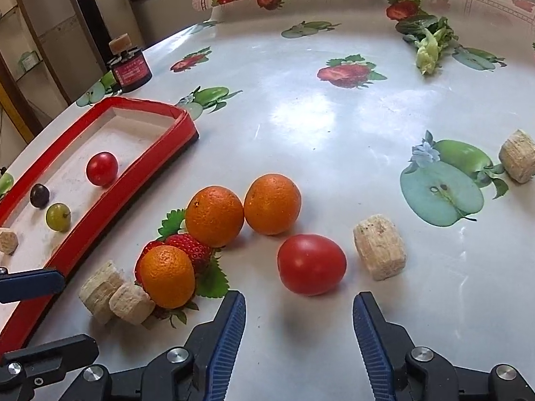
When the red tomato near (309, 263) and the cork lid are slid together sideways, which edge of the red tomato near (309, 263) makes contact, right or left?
Left.
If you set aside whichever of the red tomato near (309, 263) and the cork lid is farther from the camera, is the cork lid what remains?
No.
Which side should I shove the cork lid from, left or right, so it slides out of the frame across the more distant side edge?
Left.
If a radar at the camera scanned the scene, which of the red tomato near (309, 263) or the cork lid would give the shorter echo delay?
The red tomato.
